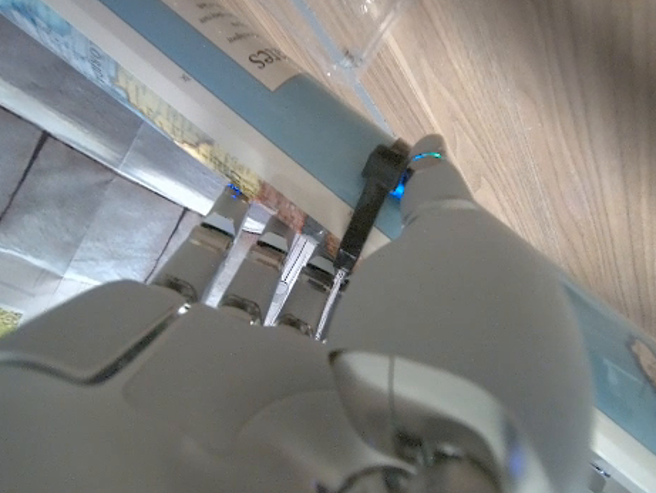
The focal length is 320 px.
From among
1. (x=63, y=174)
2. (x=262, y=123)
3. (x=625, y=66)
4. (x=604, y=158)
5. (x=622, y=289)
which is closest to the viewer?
(x=262, y=123)

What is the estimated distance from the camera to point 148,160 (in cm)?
48.8

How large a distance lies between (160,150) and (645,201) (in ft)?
1.83

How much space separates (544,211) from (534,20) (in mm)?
176

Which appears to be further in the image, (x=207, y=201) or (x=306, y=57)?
(x=207, y=201)

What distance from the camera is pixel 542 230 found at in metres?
0.31

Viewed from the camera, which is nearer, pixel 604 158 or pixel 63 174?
pixel 604 158

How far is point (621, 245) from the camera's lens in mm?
250

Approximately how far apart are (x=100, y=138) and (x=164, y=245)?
0.16 m

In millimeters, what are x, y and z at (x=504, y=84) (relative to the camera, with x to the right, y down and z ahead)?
(113, -95, 200)

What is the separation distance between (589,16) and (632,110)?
55mm

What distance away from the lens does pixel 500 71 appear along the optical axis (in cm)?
19.5

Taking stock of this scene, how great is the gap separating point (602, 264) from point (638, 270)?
0.03 metres

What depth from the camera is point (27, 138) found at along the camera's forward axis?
0.44 meters

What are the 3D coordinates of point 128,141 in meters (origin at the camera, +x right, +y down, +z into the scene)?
(-0.287, -0.140, 0.475)

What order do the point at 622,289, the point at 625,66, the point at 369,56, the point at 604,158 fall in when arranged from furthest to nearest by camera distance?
the point at 622,289, the point at 369,56, the point at 604,158, the point at 625,66

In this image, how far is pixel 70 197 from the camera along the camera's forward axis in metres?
0.46

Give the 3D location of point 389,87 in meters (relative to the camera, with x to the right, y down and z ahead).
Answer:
(0.056, -0.132, 0.287)

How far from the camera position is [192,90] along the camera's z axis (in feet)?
0.39

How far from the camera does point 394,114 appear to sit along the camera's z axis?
1.051 ft

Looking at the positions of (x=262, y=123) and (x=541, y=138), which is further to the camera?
(x=541, y=138)

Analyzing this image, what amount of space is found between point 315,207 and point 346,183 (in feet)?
0.05

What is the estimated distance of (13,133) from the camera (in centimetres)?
43.8
